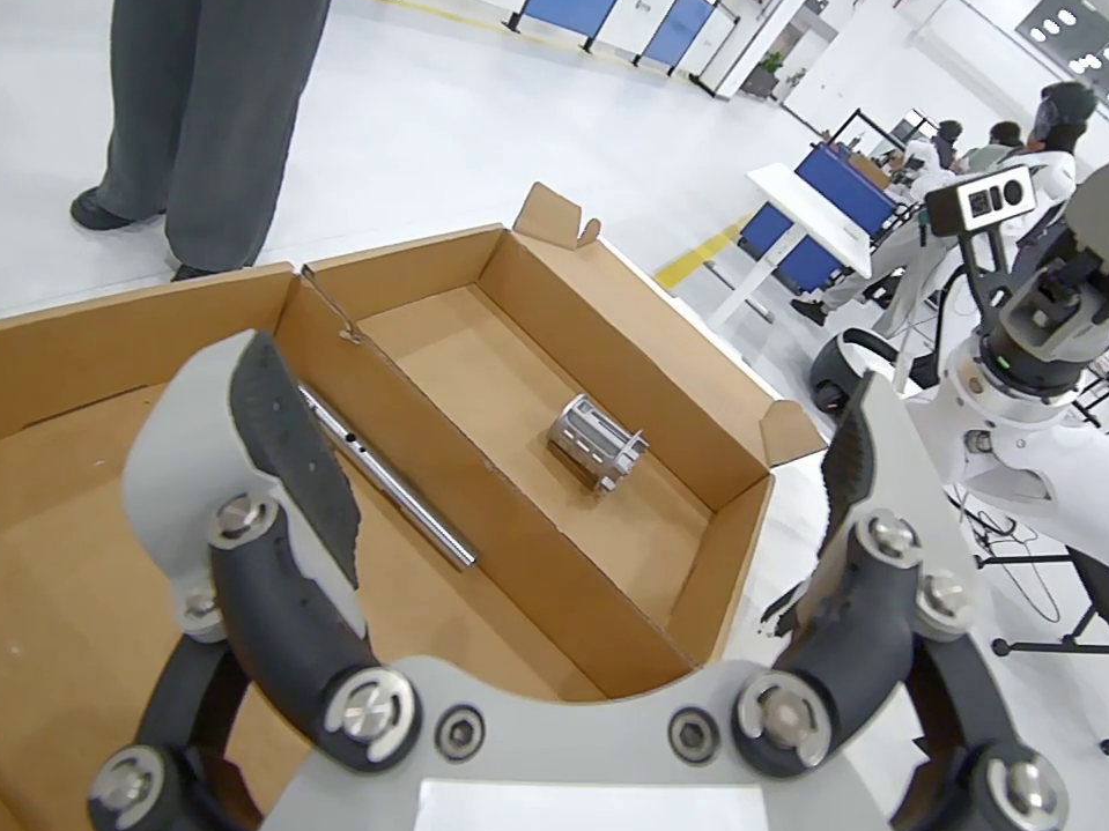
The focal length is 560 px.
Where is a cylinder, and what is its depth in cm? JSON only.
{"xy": [596, 447], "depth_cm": 39.6}
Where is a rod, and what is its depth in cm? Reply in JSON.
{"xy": [387, 472], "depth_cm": 31.9}
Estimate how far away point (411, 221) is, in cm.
176.3
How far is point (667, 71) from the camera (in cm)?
639.3
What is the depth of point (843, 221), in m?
2.459
